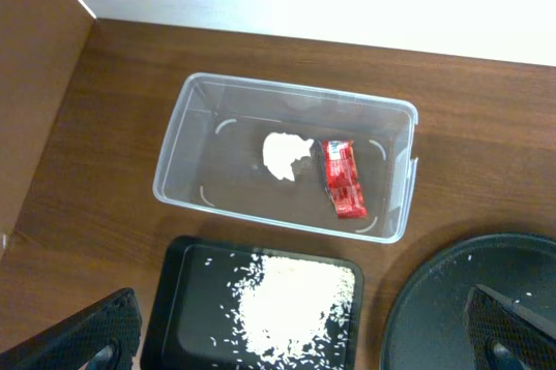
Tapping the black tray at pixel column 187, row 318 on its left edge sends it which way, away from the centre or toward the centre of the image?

Toward the centre.

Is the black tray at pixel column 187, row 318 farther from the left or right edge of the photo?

Right.

